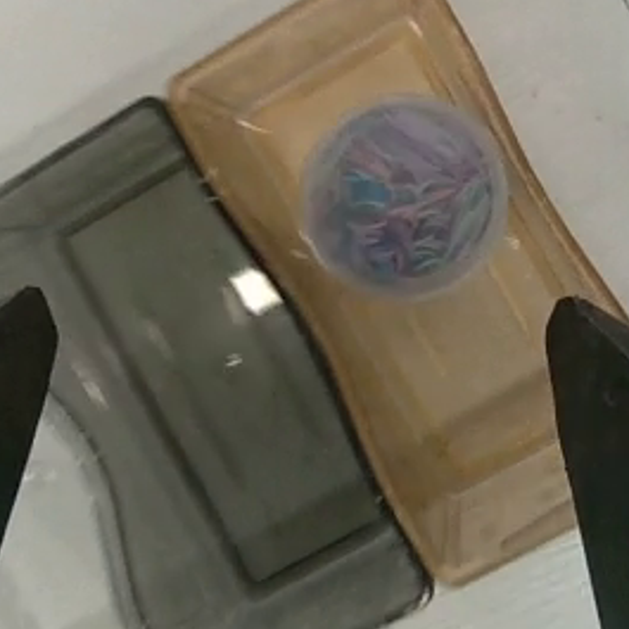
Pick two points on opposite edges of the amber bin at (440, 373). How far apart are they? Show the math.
True size ≈ 15.9 cm
Edges: (283, 12), (571, 523)
Size in pixels = √((571 − 283)² + (523 − 12)²) = 587 px
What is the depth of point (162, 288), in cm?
32.5
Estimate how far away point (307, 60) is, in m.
0.305
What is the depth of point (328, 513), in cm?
31.9
